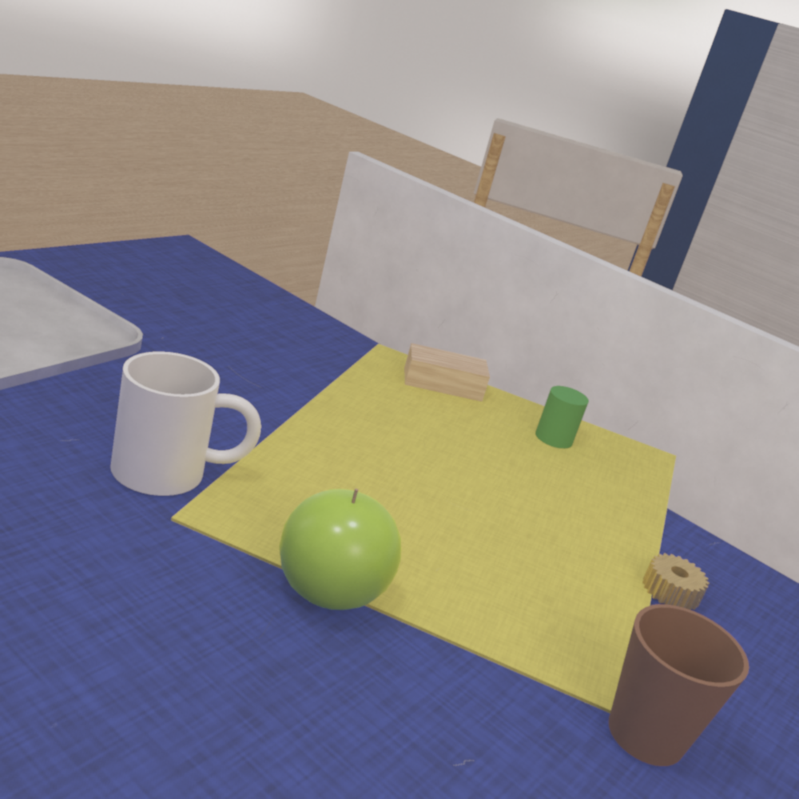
- the cylinder located at (x=562, y=417) z-depth (centimeters): 91.0
- pixel (x=170, y=379) range from camera (centimeters): 72.2
- distance between pixel (x=129, y=742) and pixel (x=754, y=204) (centimeters): 205.4
- distance the mug located at (x=172, y=423) to the block located at (x=446, y=372) (centimeters): 36.4
- the gear located at (x=675, y=582) distance to camera (centimeters): 72.4
- the cylinder located at (x=562, y=417) to the gear located at (x=675, y=582) straight line (centimeters): 23.0
- the mug located at (x=172, y=423) distance from viewpoint (centimeters): 66.7
